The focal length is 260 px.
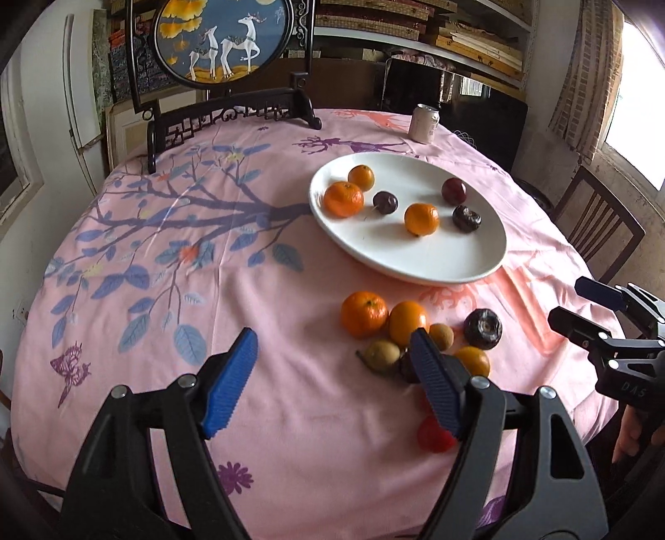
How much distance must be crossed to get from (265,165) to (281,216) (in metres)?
0.136

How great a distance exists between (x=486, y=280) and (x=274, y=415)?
0.258 meters

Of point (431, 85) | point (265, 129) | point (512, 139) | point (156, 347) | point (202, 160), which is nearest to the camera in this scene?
point (156, 347)

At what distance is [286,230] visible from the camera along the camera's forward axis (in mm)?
280

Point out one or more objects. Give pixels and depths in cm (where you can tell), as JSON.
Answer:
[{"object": "drink can", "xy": [424, 123], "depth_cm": 49.6}, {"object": "wrinkled dark fruit", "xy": [483, 328], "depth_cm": 19.3}, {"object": "small dark plum", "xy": [385, 202], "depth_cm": 29.1}, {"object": "oranges", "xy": [343, 200], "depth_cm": 27.2}, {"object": "black stand", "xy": [233, 46]}, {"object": "white plate", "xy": [437, 266], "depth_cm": 25.7}]

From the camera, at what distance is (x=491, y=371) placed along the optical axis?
0.184 m

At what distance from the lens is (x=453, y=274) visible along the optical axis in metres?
0.248

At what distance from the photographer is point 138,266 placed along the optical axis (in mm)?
227

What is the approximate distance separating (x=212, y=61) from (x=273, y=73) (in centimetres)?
77.2

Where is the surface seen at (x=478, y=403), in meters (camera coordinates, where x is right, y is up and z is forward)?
(0.045, -0.043, 0.060)

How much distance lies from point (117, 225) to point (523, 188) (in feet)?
5.694

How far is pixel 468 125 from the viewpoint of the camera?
1.113 meters

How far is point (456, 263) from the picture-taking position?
26.1cm

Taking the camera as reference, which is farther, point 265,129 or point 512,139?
point 512,139

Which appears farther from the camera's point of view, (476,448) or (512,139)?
(512,139)

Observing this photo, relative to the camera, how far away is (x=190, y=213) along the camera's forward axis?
0.293 meters

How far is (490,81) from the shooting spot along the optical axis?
963mm

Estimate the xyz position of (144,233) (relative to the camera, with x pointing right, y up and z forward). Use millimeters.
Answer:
(-243, 39, 263)
